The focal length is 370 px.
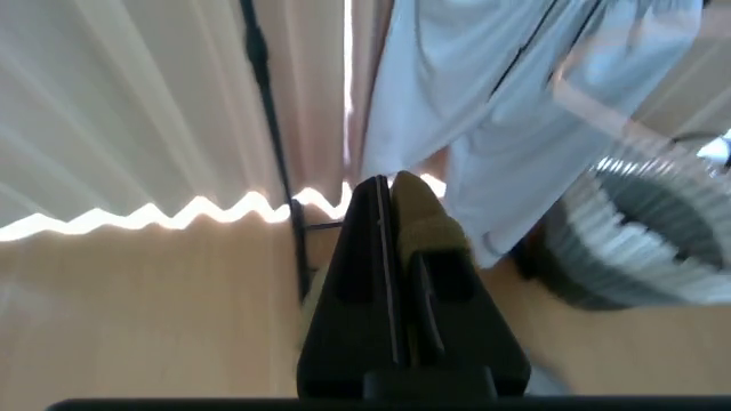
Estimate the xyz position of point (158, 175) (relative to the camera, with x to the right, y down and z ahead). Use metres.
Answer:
(-0.623, -0.090, 1.182)

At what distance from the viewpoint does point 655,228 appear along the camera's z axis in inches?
44.85

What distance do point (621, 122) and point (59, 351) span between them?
1492 millimetres

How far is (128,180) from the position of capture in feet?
3.76

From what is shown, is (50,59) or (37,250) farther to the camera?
(37,250)

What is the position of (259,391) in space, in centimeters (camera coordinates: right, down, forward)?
(-28.5, 53.6, 108.8)

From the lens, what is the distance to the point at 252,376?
110.9 cm

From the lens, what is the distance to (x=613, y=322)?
1.25 meters

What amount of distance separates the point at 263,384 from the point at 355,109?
822mm

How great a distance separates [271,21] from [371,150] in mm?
405

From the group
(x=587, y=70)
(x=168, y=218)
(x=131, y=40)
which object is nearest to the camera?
(x=587, y=70)

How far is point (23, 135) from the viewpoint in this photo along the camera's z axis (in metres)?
0.94

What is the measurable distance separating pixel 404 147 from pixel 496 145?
0.812ft

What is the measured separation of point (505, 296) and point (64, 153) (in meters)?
1.36

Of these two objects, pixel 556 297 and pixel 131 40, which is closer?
pixel 131 40

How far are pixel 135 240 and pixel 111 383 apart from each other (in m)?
0.44

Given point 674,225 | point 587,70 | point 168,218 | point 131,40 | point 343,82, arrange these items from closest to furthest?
point 587,70 < point 131,40 < point 343,82 < point 674,225 < point 168,218

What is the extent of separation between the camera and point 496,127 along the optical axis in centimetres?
77.4

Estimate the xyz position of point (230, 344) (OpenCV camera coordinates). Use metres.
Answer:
(-0.389, 0.422, 1.145)

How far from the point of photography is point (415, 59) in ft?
2.62

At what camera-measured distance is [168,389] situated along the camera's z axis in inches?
42.37

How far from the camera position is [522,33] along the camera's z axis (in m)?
0.60

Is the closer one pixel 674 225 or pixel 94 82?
pixel 94 82
